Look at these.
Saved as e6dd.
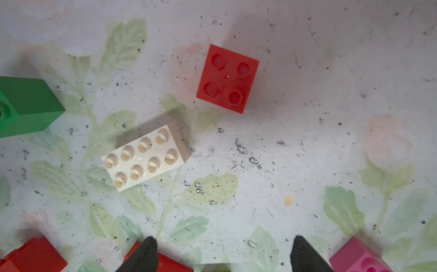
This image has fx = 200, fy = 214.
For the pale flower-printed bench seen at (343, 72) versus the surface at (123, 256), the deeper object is the surface at (123, 256).
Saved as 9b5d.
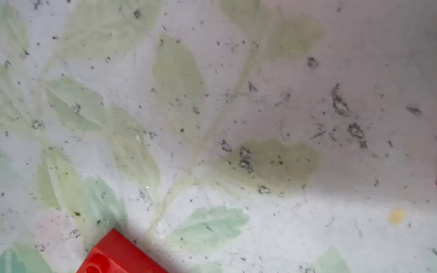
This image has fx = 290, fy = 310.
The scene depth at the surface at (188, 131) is 149 millimeters.
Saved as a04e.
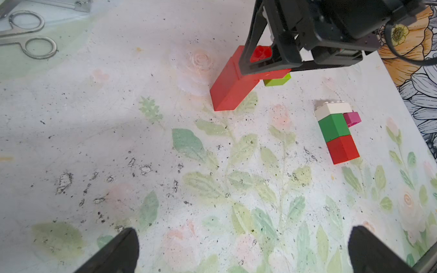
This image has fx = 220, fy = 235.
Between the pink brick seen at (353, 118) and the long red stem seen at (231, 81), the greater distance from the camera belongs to the pink brick.
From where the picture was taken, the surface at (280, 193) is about 304 millimeters away.
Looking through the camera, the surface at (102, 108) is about 261 millimeters away.
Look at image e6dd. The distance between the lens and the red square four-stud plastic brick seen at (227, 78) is 119 millimeters.
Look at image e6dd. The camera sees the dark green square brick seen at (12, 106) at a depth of 147 millimeters.
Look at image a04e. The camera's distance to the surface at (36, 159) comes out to 227 millimeters.
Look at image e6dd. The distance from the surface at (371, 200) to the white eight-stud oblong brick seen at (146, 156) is 188 millimeters.
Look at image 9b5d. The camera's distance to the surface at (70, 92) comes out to 157 millimeters.
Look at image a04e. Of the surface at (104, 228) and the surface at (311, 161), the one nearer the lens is the surface at (104, 228).
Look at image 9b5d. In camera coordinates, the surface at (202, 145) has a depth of 149 millimeters.
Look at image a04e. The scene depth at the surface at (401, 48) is 587 millimeters.
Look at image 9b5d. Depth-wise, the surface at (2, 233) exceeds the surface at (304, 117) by 43 millimeters.
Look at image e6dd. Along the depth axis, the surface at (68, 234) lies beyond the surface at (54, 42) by 37 millimeters.
